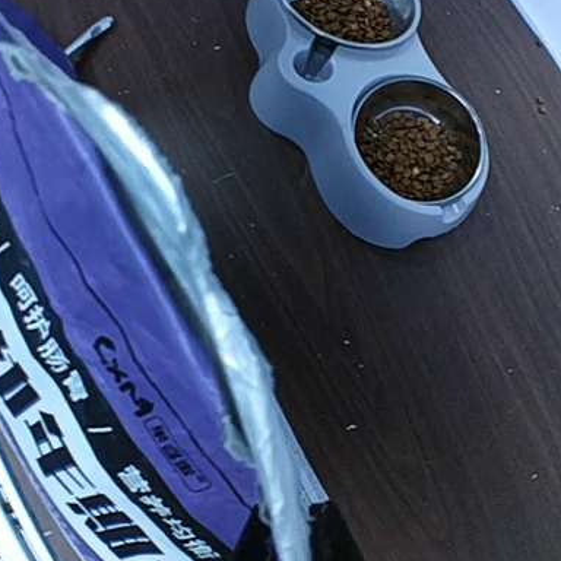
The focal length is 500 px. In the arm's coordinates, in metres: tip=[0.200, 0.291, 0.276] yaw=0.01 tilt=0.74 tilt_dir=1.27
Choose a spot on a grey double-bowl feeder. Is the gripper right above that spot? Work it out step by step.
Grey double-bowl feeder: at (319, 85)
Where the gripper would land: (199, 435)
Offset right in the picture ~ 0.080 m
Offset up in the picture ~ 0.262 m
Picture right, in the arm's axes = (cos(yaw), sin(yaw)) = (cos(0.01), sin(0.01)) = (1.000, 0.010)
Picture up, in the arm's axes = (-sin(yaw), cos(yaw)) = (-0.010, 1.000)
Move = offset right * picture right + offset up * picture up = 0.080 * (1.000, 0.010) + 0.262 * (-0.010, 1.000) = (0.077, 0.263) m
Target = tip + move = (0.200, 0.291) + (0.077, 0.263) = (0.277, 0.554) m
Length of the move = sqrt(0.077**2 + 0.263**2) = 0.274 m
Lined up (within 0.02 m)? 0.274 >= 0.02, so no
